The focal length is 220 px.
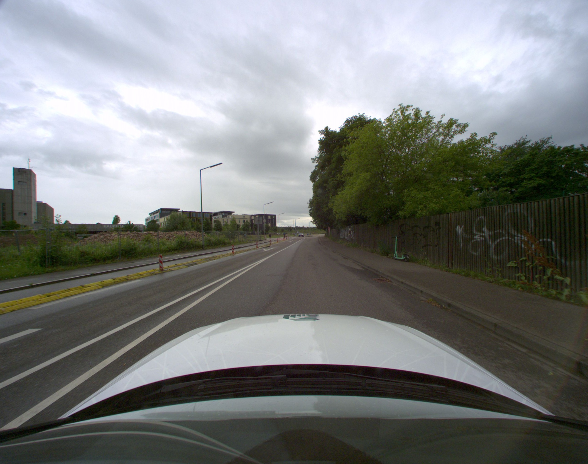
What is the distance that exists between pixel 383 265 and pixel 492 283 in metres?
3.83

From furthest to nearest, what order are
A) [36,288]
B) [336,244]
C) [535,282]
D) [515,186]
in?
[515,186], [336,244], [36,288], [535,282]

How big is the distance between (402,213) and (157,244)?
687 inches

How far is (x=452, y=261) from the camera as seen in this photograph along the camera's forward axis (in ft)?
25.0

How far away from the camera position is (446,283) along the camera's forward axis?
5927 mm

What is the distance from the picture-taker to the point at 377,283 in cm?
678

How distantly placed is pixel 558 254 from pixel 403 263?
5106mm

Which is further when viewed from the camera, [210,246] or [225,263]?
[210,246]

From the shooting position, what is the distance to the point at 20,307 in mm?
4938

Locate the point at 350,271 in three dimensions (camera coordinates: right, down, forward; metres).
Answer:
(2.08, 1.64, 8.80)

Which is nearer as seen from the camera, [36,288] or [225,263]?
[36,288]

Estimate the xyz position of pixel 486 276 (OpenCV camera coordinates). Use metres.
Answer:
(5.46, 1.32, 6.36)

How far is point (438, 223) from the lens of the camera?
865cm

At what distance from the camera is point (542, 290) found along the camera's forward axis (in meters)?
4.70

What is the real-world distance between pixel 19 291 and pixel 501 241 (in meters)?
14.5

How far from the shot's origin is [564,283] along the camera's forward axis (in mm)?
4399

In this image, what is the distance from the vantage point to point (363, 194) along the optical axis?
12254 millimetres

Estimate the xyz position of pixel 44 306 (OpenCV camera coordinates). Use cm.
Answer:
(-581, 172, 505)

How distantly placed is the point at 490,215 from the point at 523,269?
1627 mm

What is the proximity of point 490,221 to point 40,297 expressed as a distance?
12.4 m

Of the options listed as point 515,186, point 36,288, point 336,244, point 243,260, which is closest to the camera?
point 36,288

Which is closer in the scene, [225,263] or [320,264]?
[320,264]

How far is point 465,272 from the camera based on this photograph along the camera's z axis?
680cm
